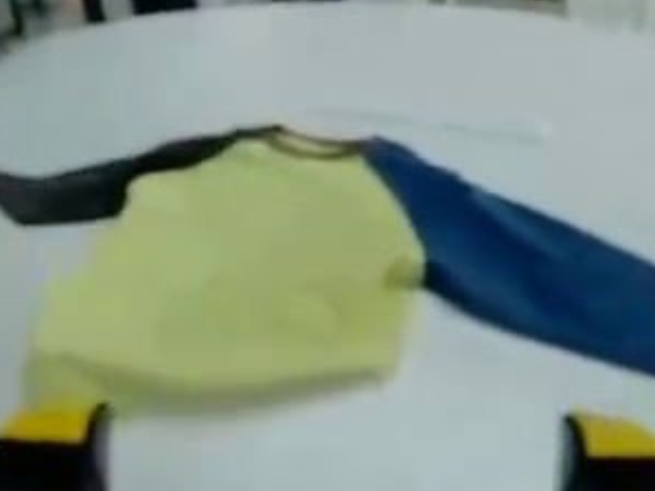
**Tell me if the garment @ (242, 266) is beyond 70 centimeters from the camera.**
No

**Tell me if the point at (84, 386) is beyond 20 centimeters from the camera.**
Yes

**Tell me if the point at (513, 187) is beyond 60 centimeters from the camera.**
No

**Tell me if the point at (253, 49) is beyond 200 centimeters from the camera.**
No

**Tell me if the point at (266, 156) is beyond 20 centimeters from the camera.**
Yes

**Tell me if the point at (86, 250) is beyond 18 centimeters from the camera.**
Yes

